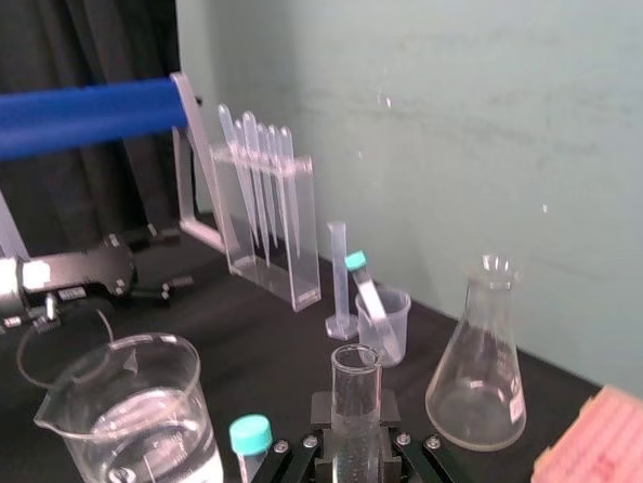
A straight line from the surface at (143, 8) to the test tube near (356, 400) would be 0.975 m long.
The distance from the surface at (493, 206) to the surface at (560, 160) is 0.132 m.
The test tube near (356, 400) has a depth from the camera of 0.144 m.
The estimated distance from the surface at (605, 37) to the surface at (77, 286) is 0.666 m.
